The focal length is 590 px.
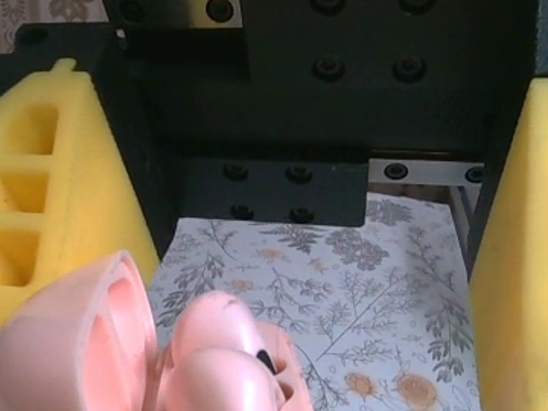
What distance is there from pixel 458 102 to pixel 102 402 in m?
0.096

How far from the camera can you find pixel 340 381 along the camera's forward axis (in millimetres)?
398

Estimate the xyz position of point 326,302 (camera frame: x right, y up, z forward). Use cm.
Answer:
(4.2, -7.9, 47.9)

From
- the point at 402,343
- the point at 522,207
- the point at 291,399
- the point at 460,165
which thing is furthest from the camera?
the point at 402,343

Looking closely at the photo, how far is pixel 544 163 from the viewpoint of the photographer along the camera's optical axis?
9.1 cm

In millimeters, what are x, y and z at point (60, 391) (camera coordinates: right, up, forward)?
(-20, -18, 54)

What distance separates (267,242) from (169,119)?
41.0cm

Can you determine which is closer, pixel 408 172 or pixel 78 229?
pixel 78 229

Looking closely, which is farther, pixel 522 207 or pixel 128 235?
pixel 128 235

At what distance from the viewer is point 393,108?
0.131m

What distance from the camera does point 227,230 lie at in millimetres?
561

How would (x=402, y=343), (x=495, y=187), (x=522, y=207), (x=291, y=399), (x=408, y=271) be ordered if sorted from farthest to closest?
(x=408, y=271) > (x=402, y=343) > (x=495, y=187) > (x=522, y=207) > (x=291, y=399)

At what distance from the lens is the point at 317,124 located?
138mm

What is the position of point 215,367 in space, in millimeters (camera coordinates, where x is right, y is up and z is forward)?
(-6, -18, 63)

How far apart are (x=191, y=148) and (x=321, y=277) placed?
1.224 ft

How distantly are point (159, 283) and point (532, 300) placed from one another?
0.410 metres

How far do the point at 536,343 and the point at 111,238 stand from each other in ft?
0.257

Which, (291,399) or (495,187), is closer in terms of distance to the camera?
(291,399)

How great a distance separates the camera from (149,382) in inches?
3.06

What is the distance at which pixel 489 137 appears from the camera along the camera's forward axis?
133 millimetres

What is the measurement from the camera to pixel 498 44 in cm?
11.6

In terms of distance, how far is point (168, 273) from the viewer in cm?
48.6

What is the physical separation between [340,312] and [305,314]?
2.9 centimetres
